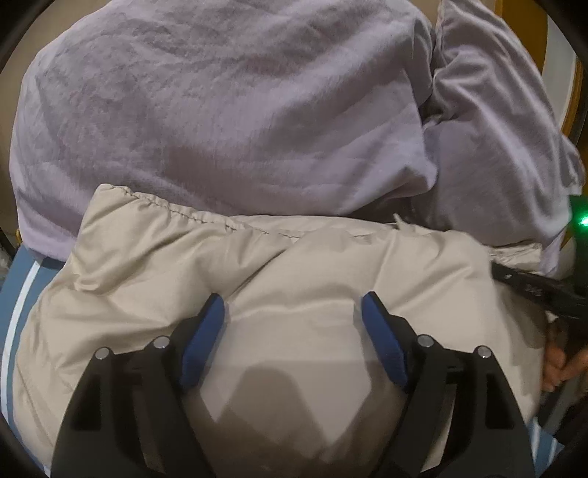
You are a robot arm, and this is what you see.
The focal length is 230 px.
Q: Estimate the distance that separates the spot at pixel (221, 110) and the point at (413, 370). [centimeters]
A: 18.2
Q: Assess if the spot at pixel (221, 110) is at a larger distance from the camera than the point at (280, 150).
A: no
Q: Compute the depth of the point at (168, 99) in camera coordinates. [centimeters]
A: 12.1
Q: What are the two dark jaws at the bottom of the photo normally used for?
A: They are used for gripping and picking up objects.
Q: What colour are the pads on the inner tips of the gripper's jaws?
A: Dark blue
Q: Looking at this photo, what's the depth of the point at (176, 76)? [centimeters]
A: 11.4
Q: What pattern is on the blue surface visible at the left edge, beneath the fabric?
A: White stripes
